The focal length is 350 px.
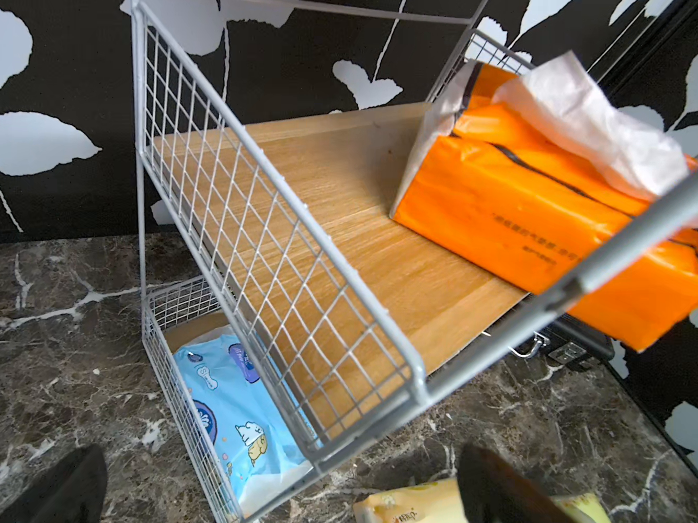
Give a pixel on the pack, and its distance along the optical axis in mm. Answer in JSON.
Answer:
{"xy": [529, 220], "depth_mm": 212}

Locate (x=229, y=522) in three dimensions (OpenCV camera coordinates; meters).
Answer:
(-0.101, 0.206, 0.280)

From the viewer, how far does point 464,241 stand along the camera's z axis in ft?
0.746

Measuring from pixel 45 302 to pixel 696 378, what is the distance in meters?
0.950

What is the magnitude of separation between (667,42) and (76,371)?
939mm

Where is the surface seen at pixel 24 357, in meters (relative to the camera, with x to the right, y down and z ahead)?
(-0.317, 0.088, 0.294)

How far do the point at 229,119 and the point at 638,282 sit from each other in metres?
0.214

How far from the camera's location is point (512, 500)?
82 mm

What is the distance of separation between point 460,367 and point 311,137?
8.44 inches

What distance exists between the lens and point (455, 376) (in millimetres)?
81

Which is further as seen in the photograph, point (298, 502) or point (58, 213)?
point (58, 213)

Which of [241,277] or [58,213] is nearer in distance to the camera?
[241,277]

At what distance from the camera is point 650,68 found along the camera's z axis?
673mm

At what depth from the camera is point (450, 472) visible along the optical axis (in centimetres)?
43.2

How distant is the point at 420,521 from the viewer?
33.0cm

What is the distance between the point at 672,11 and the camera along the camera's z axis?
0.630 metres

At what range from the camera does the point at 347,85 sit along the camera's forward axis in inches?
18.22
